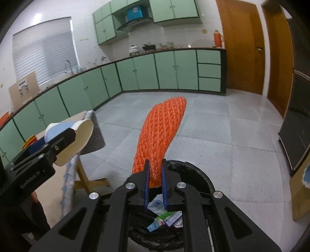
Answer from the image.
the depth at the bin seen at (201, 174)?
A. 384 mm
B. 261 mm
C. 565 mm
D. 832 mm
A.
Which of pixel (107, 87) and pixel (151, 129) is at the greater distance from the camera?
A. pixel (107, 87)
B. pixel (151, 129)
A.
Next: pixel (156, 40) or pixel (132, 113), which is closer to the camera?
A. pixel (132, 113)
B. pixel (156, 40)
A.
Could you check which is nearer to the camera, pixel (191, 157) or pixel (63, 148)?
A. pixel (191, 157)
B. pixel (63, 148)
B.
